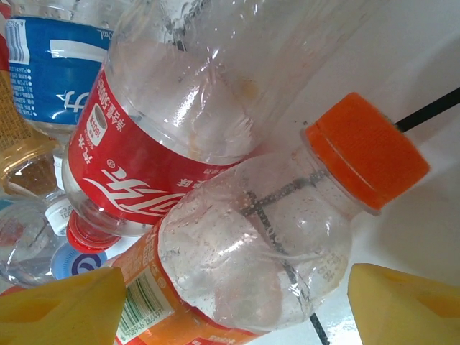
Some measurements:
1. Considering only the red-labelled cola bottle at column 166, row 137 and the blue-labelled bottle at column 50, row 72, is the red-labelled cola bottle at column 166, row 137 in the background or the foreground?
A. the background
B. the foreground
B
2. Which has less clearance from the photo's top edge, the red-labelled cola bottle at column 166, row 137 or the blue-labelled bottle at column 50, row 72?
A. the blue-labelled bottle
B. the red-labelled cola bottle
A
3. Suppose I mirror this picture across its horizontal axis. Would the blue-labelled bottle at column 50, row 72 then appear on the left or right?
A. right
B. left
B
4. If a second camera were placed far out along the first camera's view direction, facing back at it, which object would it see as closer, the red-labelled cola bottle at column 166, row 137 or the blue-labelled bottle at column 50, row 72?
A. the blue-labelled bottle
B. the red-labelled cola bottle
A
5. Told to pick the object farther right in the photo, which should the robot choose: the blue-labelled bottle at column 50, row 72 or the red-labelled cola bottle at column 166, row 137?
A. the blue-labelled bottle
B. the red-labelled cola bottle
B
